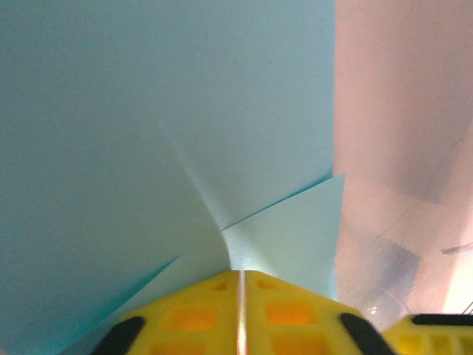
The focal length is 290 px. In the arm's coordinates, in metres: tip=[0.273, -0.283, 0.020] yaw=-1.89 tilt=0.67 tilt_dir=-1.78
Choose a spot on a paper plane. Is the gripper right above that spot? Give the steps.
Paper plane: at (184, 132)
Going straight down, the gripper lands at: (237, 281)
Offset right in the image: about -0.015 m
Offset up in the image: about 0.052 m
Image right, in the arm's axes = (cos(yaw), sin(yaw)) = (cos(-1.89), sin(-1.89)) = (-0.314, -0.949)
Image up, in the arm's axes = (-sin(yaw), cos(yaw)) = (0.949, -0.314)
Move = offset right * image right + offset up * image up = -0.015 * (-0.314, -0.949) + 0.052 * (0.949, -0.314) = (0.054, -0.002) m
New position = tip + move = (0.273, -0.283) + (0.054, -0.002) = (0.327, -0.285) m
Distance to move = sqrt(0.054^2 + (-0.002)^2) = 0.054 m
Lined up (within 0.02 m)? 0.054 >= 0.02, so no
